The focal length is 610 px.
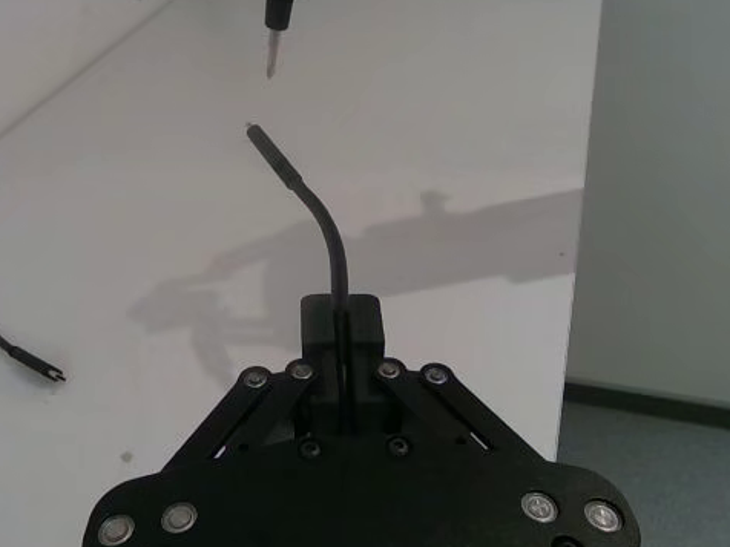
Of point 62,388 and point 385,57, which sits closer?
point 62,388

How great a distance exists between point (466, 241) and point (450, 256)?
1.5 centimetres

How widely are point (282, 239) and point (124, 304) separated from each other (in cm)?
9.8

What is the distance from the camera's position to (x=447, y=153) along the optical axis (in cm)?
40.5

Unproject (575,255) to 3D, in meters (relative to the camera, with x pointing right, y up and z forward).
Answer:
(0.108, 0.009, 0.318)

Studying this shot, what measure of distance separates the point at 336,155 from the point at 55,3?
39.2cm

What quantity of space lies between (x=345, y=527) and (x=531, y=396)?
17.7 centimetres

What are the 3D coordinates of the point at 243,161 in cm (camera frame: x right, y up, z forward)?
(-8.9, 8.1, 43.3)

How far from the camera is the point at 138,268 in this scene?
0.354m

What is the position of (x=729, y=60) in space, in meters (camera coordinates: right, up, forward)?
(0.394, 0.231, 0.679)

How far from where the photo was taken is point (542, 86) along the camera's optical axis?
450 mm

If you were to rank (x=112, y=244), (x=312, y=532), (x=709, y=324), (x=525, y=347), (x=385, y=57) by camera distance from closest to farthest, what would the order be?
(x=312, y=532) < (x=525, y=347) < (x=112, y=244) < (x=385, y=57) < (x=709, y=324)

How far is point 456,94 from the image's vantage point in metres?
0.463

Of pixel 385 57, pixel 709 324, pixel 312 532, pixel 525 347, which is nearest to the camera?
pixel 312 532

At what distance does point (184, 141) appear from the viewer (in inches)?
18.53

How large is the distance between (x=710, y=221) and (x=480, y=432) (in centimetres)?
80.1

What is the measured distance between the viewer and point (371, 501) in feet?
0.338

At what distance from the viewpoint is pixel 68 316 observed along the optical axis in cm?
32.9

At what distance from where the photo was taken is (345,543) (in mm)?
96

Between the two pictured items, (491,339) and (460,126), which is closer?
(491,339)

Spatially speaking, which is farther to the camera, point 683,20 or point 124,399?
point 683,20

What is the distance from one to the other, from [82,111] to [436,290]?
414 mm

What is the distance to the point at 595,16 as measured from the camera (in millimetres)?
520
